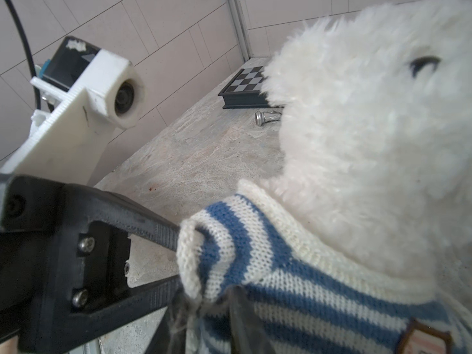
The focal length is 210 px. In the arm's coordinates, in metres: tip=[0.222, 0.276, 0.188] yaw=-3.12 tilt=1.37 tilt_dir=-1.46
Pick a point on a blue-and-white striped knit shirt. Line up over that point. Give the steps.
Blue-and-white striped knit shirt: pixel (329, 306)
Where the gripper would land: (202, 300)
Error right in the picture ≈ 0.049 m
Error up in the picture ≈ -0.008 m
Picture right, in the arm's axes = (cos(yaw), sin(yaw)) = (cos(-3.12), sin(-3.12)) = (-1.000, -0.022)
Picture up, in the arm's axes = (-sin(yaw), cos(yaw)) = (0.022, -1.000)
Move = error right * picture right + error up * picture up = 0.049 * (-1.000, -0.022) + (-0.008) * (0.022, -1.000) = (-0.049, 0.007) m
Goal = tip + move = (0.222, 0.276) + (-0.049, 0.007) = (0.173, 0.283) m
Distance to move = sqrt((-0.049)^2 + 0.007^2) = 0.049 m
Lined up before the move (within 0.02 m)? 0.049 >= 0.02, so no
